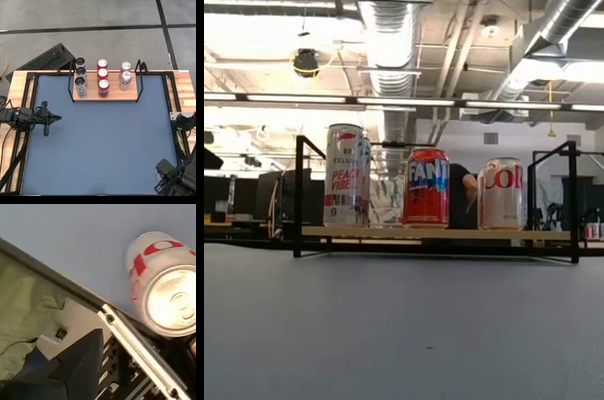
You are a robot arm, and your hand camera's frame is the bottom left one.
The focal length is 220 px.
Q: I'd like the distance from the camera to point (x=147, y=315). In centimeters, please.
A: 14.8 centimetres
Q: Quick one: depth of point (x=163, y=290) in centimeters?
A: 14.0 centimetres
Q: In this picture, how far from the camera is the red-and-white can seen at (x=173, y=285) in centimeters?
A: 13.8 centimetres
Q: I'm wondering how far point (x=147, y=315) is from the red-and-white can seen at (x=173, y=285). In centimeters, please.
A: 2.7 centimetres
